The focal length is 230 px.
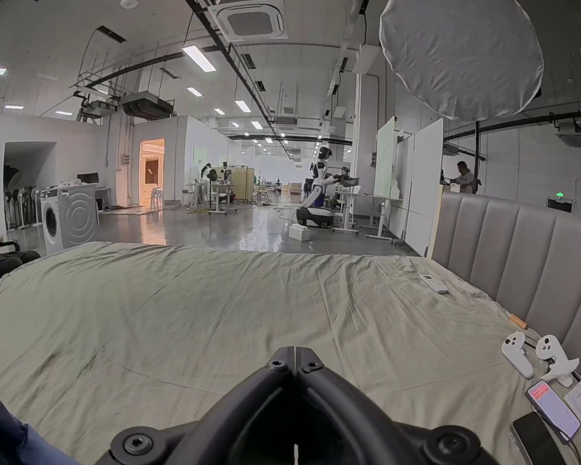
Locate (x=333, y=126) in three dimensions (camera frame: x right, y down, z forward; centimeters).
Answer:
(141.6, -362.4, 722.4)

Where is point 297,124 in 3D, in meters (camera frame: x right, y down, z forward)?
(0.218, -3.854, 7.630)

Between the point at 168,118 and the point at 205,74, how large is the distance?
6.153ft

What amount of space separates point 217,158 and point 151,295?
775.2 centimetres

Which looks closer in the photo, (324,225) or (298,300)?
(298,300)

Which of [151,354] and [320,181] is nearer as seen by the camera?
[151,354]

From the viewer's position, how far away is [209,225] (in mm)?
4273

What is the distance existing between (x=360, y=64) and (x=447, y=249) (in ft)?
15.058

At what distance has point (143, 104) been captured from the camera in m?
5.204

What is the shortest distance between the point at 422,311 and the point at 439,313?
0.056 metres

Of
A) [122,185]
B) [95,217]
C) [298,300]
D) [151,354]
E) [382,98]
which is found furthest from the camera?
[122,185]

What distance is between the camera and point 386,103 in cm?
534.6

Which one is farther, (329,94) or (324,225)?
(329,94)

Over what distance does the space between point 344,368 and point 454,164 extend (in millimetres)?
9955

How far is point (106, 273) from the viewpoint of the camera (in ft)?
2.169

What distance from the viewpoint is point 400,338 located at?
43.4 cm

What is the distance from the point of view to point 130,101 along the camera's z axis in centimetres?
491.2

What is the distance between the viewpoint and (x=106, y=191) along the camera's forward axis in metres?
5.787

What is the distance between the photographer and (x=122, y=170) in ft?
19.823

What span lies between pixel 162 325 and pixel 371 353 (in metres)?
0.453

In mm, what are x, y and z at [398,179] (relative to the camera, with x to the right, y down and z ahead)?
(1933, -976, 3769)

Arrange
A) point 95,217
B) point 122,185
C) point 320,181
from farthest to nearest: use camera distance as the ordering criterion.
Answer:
1. point 122,185
2. point 320,181
3. point 95,217

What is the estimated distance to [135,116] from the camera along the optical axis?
5.638m
